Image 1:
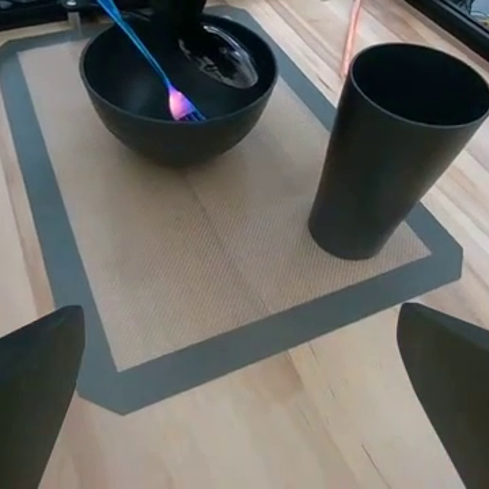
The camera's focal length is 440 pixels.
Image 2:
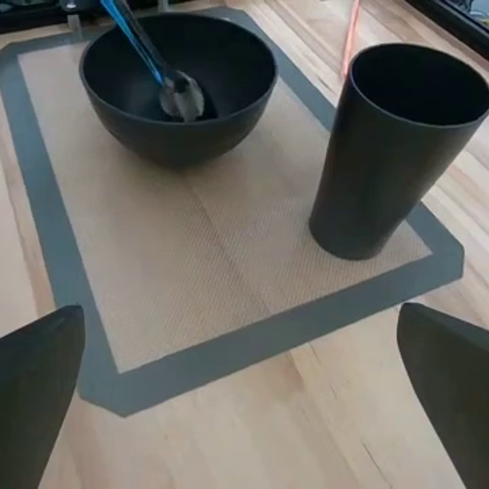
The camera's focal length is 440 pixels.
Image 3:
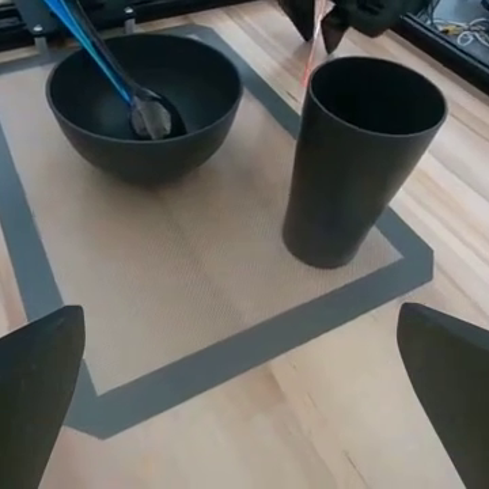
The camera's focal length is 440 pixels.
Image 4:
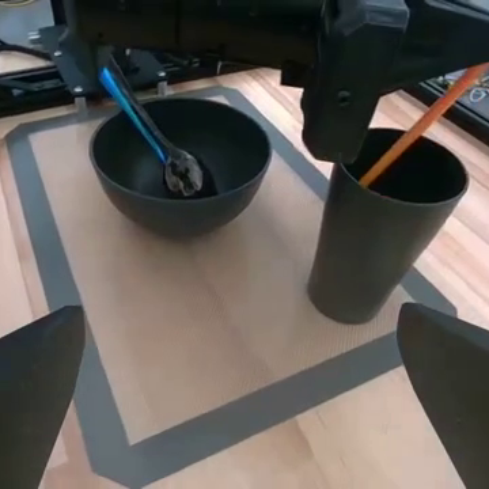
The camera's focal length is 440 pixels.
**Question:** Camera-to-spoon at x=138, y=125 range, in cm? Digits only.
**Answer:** 39.4

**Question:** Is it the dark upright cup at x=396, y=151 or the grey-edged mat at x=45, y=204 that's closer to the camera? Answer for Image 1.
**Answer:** dark upright cup

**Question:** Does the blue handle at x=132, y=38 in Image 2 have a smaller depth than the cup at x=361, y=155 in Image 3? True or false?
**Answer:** False

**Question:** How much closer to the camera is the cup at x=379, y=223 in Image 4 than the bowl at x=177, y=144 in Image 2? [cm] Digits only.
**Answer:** 5.5

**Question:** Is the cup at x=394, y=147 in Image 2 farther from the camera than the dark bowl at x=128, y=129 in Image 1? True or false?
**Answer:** False

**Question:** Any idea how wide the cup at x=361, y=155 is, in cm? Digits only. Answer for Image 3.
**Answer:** 6.8

